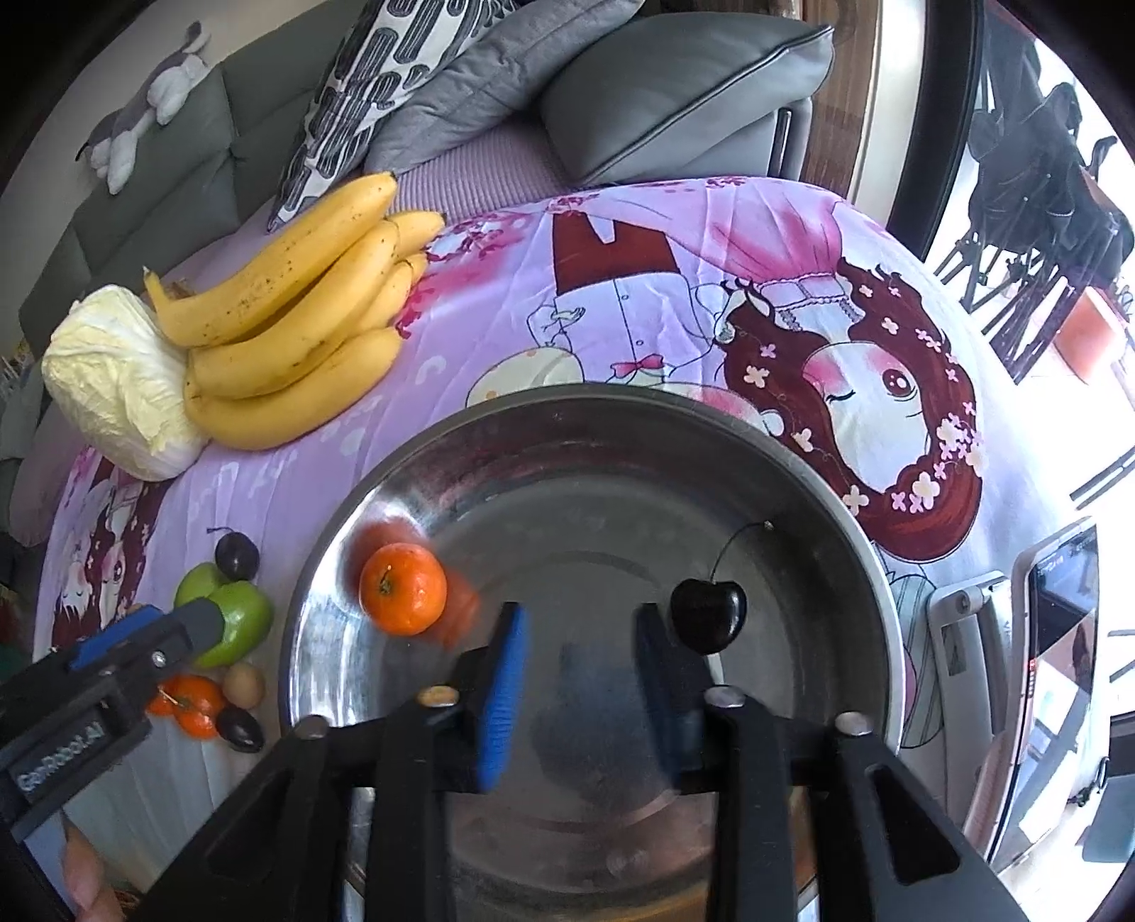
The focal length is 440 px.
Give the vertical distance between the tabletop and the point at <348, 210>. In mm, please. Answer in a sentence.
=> Its height is 95 mm.
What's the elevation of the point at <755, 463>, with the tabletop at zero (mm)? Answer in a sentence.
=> It's 21 mm up.
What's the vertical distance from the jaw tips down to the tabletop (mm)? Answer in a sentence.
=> I'd estimate 32 mm.
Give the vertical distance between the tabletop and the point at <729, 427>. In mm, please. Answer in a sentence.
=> Its height is 26 mm.
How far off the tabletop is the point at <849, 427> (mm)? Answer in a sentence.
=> Its height is 0 mm.
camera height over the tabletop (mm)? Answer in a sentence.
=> It's 162 mm up.
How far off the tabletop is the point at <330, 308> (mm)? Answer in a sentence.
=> It's 54 mm up.
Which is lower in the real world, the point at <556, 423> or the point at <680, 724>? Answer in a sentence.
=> The point at <556, 423> is lower.
